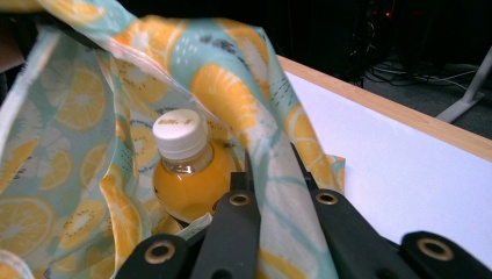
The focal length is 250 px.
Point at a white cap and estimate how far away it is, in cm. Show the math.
Location: (178, 129)
Edge pixels: (172, 110), (187, 157)
Size in the image = sqrt((187 - 172)**2 + (157 - 110)**2) = 49 px
True size ~ 3.1 cm
Distance from the camera = focal length * true size / size in the image = 250 * 3.1 / 49 = 15.8 cm
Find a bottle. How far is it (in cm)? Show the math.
Location: (195, 165)
Edge pixels: (155, 191), (214, 142)
Size in the image = sqrt((214 - 155)**2 + (191 - 142)**2) = 77 px
True size ~ 5.0 cm
Distance from the camera = focal length * true size / size in the image = 250 * 5.0 / 77 = 16.2 cm
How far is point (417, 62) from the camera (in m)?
1.50
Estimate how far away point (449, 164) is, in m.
0.31
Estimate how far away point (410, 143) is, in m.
0.35
